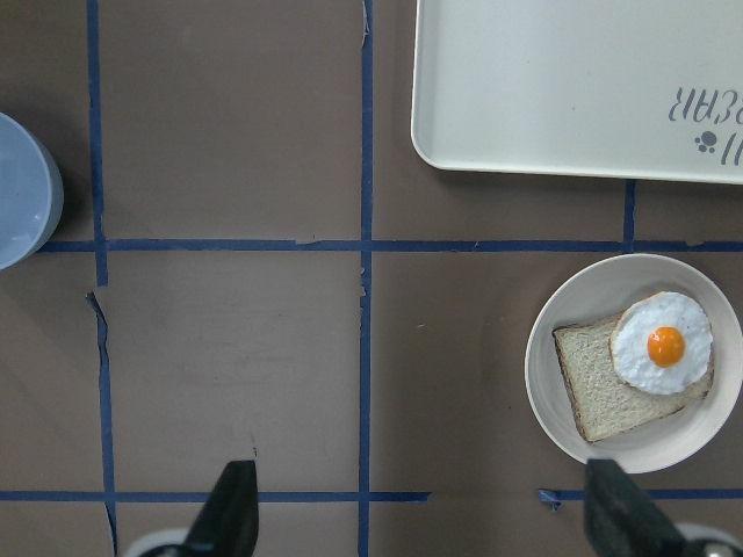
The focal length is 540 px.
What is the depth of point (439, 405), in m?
0.505
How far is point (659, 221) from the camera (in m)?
0.494
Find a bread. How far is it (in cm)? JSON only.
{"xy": [610, 406], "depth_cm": 48.7}
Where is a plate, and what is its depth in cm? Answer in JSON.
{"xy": [607, 287], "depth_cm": 48.7}
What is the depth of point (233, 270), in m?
0.490
